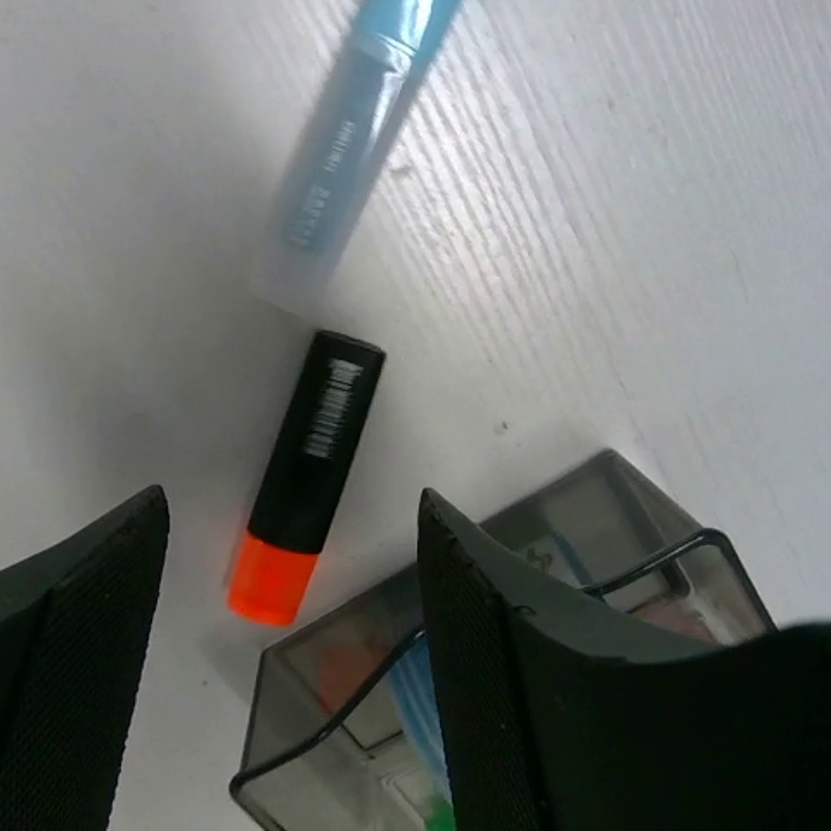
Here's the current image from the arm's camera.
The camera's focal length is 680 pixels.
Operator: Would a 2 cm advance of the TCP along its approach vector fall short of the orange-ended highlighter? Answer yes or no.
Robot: yes
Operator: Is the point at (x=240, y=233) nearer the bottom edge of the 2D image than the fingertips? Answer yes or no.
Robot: No.
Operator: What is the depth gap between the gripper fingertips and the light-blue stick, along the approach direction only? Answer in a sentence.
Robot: To be level with the light-blue stick, the gripper must still advance 9.4 cm.
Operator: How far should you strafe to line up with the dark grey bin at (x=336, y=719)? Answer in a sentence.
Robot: The left/right gap between the gripper fingers and the dark grey bin measures 1.2 cm to the right.
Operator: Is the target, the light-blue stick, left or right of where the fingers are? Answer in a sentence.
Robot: Compared with the jaws, the light-blue stick is off to the right.
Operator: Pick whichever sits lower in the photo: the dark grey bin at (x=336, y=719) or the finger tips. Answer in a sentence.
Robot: In the photo, the dark grey bin at (x=336, y=719) appears lower than the finger tips.
